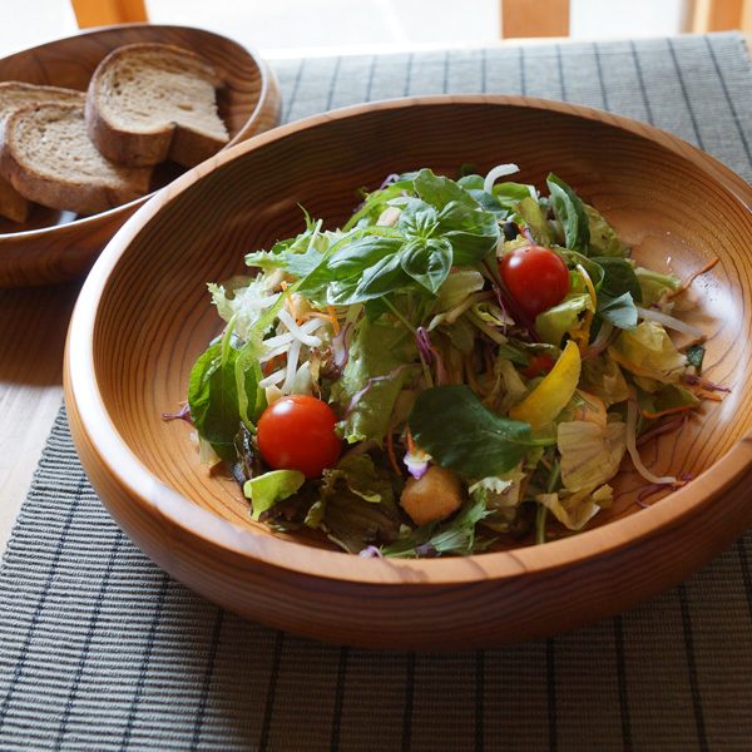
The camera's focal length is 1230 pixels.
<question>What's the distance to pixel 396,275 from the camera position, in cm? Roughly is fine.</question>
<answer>Estimated at 38 centimeters.</answer>
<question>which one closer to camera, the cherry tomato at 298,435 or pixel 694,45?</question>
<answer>The cherry tomato at 298,435 is nearer the lens.</answer>
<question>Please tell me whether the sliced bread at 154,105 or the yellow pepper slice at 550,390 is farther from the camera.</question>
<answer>the sliced bread</answer>
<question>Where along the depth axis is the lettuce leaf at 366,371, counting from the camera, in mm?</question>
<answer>I'd say 391 millimeters.</answer>
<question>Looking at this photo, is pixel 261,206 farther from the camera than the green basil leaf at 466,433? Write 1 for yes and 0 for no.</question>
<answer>1</answer>
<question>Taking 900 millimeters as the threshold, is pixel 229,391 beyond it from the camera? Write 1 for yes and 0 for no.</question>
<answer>0</answer>
